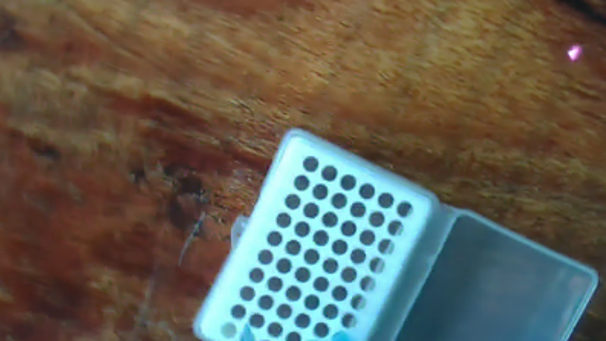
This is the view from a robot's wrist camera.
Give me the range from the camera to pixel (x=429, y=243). About 36.1 cm.
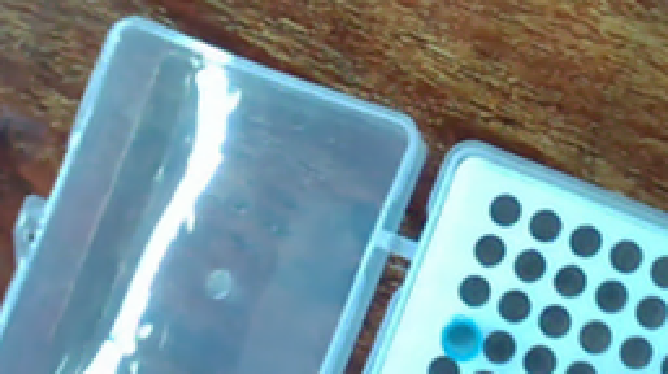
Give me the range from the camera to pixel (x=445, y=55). About 34.0 cm.
